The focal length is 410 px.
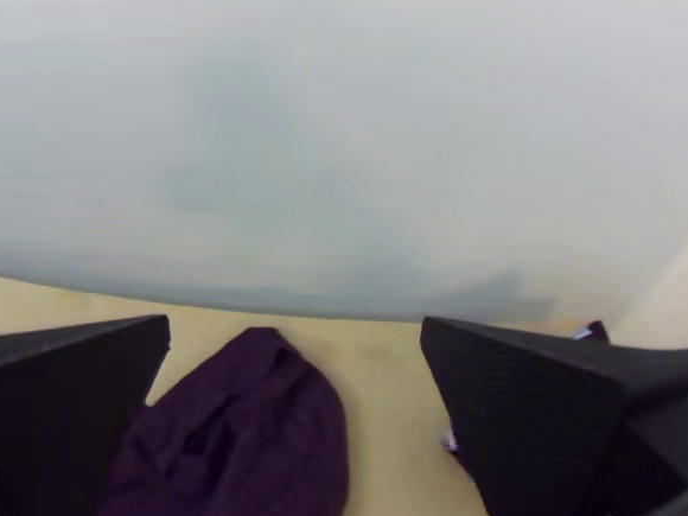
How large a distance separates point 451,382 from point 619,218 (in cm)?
49.5

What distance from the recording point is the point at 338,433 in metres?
0.298

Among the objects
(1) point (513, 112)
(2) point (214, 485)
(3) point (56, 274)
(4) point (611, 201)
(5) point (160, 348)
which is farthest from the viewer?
(4) point (611, 201)

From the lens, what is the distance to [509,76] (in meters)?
0.291

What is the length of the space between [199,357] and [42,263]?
0.226 meters

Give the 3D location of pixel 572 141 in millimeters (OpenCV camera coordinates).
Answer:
(230, -108, 347)

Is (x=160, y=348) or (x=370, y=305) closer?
(x=160, y=348)

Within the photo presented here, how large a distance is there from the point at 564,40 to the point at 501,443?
32.7 cm

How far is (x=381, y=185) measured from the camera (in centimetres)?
36.0

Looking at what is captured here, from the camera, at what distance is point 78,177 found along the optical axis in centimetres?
30.4

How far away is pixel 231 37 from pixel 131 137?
11.9cm

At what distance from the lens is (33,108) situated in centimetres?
24.6

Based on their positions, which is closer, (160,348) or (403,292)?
(160,348)

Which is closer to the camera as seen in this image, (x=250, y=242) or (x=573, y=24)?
(x=573, y=24)

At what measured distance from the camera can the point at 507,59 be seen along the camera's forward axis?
28.0 cm

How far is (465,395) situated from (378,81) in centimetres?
25.6

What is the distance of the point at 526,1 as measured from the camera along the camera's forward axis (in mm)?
242

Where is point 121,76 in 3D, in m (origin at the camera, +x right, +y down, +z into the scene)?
(-0.163, -0.133, 0.247)

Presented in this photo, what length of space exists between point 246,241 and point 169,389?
0.159 metres

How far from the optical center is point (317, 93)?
0.938 feet

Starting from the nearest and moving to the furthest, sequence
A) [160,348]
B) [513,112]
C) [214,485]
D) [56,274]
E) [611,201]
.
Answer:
1. [160,348]
2. [214,485]
3. [513,112]
4. [56,274]
5. [611,201]

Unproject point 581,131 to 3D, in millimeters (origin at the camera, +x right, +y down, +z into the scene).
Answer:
(239, -118, 339)

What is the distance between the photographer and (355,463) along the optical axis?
305 millimetres
